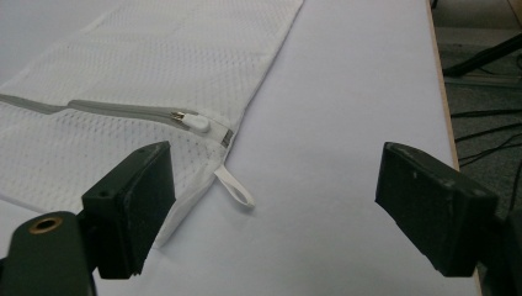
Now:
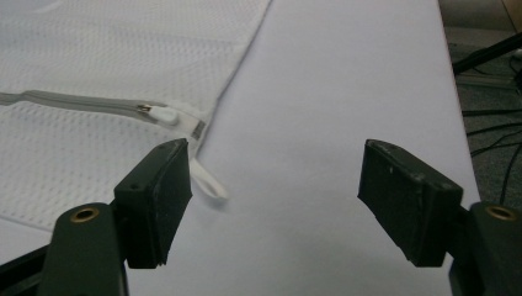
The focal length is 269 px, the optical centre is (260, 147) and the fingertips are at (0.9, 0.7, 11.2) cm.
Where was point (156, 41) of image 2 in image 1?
[189, 52]
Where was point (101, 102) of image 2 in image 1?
[138, 110]
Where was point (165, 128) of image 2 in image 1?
[197, 135]
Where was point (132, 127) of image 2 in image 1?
[166, 133]
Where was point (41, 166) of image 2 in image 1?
[83, 166]
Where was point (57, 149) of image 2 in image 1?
[96, 152]
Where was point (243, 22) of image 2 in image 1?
[270, 33]
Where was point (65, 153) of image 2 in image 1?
[104, 155]
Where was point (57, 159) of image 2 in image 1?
[96, 161]
